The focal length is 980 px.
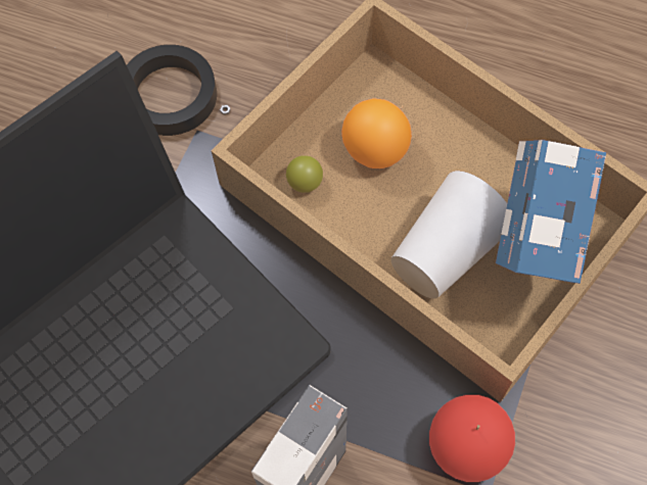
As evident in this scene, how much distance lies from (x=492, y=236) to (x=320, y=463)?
0.968 feet

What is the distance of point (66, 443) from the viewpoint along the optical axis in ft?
3.099

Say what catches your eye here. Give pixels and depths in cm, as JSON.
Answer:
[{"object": "cup", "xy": [451, 234], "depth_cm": 95.2}, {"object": "box", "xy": [550, 209], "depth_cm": 88.6}, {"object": "ball", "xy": [304, 174], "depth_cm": 102.8}]

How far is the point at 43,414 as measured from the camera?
95.7 centimetres

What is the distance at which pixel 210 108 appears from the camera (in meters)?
1.098

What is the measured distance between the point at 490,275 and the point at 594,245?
0.119 metres

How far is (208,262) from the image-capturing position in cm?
101.9

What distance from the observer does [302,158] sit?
40.78 inches

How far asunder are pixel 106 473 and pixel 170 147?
36.1cm

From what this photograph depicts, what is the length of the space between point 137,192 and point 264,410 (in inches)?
10.02

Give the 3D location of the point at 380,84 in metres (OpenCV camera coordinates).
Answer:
(0.066, -0.181, 1.116)

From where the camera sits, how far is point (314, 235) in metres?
0.976

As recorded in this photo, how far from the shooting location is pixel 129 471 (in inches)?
36.76

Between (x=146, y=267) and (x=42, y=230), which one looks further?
(x=146, y=267)

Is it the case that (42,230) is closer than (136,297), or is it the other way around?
(42,230)

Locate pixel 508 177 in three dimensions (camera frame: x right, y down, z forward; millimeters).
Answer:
(203, -72, 1065)

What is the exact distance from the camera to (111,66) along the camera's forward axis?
2.855 ft
